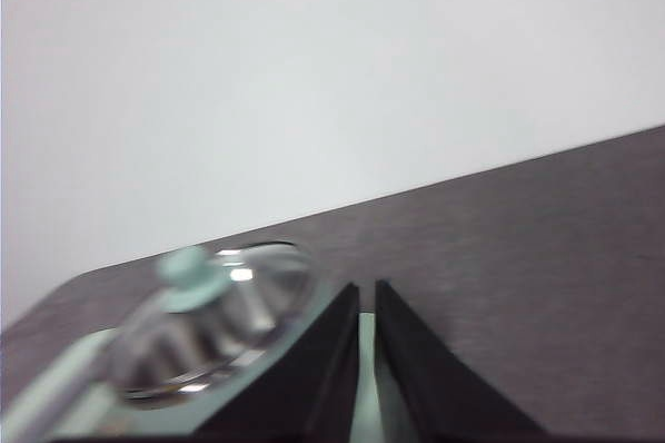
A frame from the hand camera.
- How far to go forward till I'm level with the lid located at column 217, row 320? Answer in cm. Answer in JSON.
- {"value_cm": 17.4}
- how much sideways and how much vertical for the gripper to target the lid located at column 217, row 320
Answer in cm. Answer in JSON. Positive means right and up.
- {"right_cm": -9.9, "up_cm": -13.7}
